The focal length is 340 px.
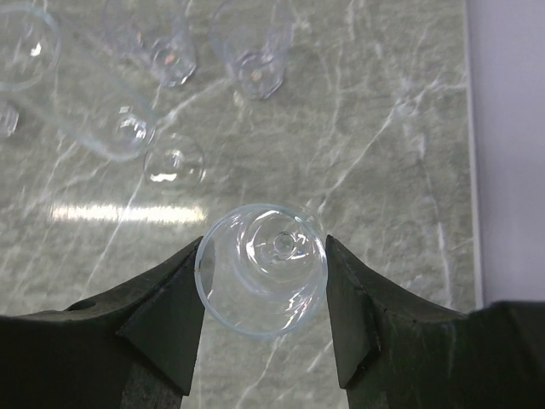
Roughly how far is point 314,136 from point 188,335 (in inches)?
13.06

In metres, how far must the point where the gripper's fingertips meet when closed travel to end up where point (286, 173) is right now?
0.261

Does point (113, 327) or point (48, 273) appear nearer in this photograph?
point (113, 327)

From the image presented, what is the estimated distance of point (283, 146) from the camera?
0.409 m

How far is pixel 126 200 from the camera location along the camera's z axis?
1.321 feet

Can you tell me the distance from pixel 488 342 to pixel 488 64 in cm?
48.0

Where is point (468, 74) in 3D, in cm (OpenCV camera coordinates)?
(24.0, -16.2, 41.8)

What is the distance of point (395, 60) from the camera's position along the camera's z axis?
42.2 centimetres

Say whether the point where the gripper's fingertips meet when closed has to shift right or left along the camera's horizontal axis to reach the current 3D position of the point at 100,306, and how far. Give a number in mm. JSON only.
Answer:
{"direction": "left", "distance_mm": 34}

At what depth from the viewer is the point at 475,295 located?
382 millimetres

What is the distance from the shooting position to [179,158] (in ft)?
1.340

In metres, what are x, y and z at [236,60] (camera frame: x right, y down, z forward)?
(-0.054, -0.181, 0.425)

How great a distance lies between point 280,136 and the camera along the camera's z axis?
410 mm

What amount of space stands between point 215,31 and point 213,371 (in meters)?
0.417

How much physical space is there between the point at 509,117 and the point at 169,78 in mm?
406

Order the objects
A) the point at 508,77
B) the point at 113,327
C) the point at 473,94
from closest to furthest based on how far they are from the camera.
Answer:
1. the point at 113,327
2. the point at 508,77
3. the point at 473,94

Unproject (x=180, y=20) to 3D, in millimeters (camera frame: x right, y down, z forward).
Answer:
(-129, -238, 434)

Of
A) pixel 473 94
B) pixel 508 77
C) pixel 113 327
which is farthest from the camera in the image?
pixel 473 94

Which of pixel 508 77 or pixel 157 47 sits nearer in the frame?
pixel 508 77

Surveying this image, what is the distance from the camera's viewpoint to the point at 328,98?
0.416 m

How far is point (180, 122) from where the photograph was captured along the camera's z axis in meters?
0.415

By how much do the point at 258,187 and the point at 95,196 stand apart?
0.198 meters

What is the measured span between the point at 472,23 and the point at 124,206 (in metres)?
0.498

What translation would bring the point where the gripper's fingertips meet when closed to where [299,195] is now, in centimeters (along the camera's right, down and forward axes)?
(3.0, -2.7, 25.1)

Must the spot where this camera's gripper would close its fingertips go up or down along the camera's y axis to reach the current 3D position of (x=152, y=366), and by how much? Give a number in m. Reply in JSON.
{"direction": "down", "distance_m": 0.021}

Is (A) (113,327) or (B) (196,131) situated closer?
(A) (113,327)

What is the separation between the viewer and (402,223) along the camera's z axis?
394 millimetres
